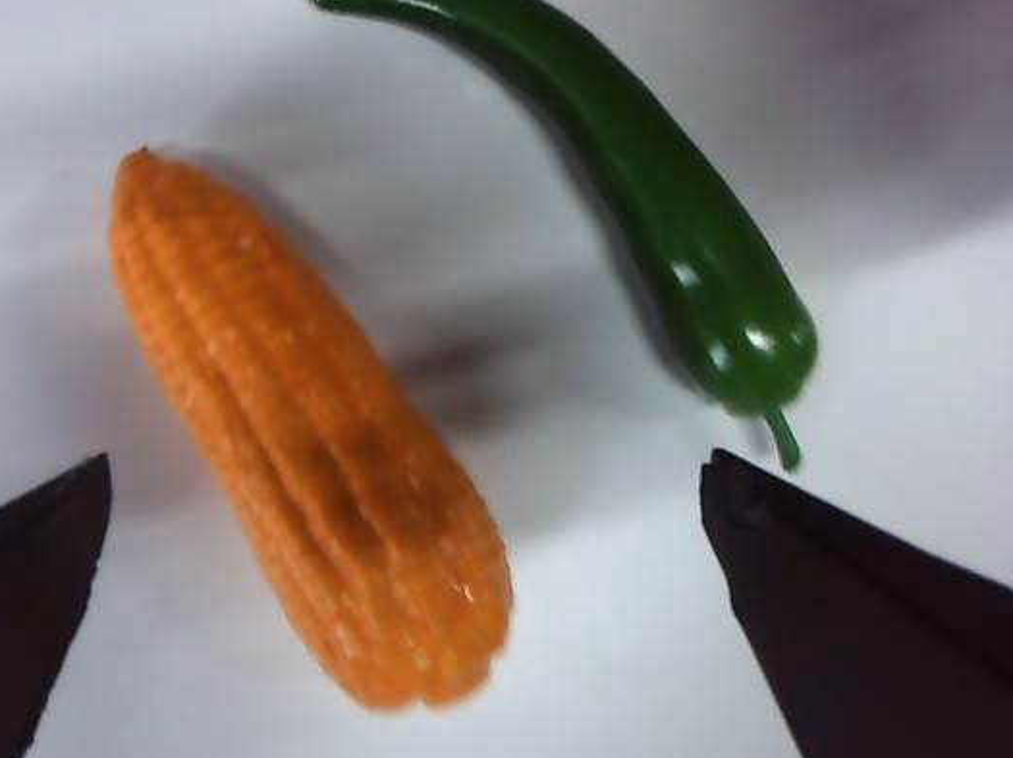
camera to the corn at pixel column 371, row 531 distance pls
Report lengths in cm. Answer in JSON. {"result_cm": 16.1}
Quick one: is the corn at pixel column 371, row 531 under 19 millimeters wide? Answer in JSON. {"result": false}
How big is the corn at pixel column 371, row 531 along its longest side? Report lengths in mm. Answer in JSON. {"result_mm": 125}
